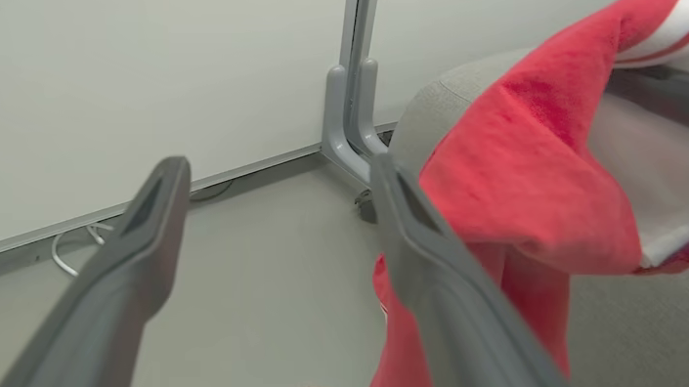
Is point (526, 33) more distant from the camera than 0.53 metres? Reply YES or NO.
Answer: YES.
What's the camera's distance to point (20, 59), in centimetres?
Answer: 53.7 centimetres.
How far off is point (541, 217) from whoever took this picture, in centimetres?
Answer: 13.1 centimetres.
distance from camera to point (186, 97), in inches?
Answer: 28.0 inches.
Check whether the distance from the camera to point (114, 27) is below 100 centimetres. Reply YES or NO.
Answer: YES.
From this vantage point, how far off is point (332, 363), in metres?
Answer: 0.665 metres.
